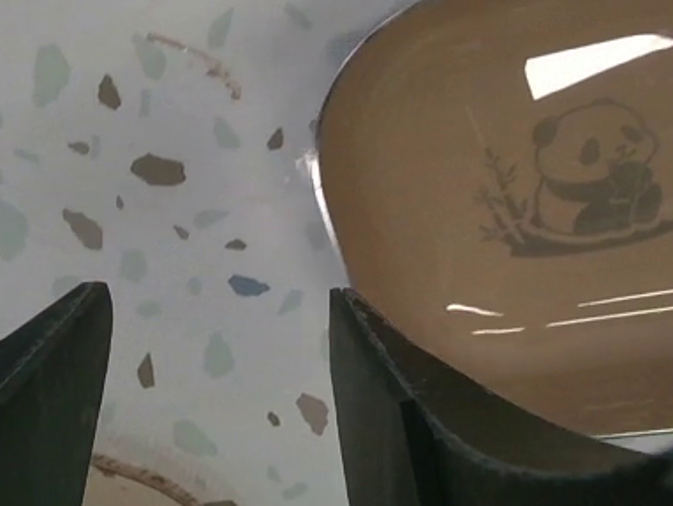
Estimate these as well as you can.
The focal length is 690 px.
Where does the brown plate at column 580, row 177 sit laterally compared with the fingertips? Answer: 110 millimetres right
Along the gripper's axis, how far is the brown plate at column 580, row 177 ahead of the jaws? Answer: around 63 millimetres
